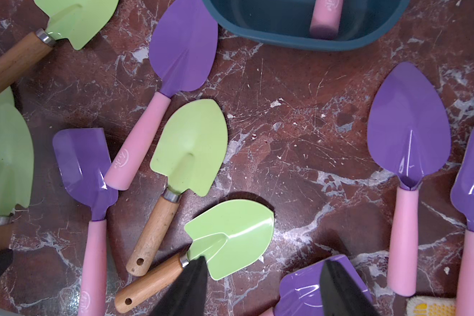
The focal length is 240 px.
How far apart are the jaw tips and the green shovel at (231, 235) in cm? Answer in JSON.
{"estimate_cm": 19.2}

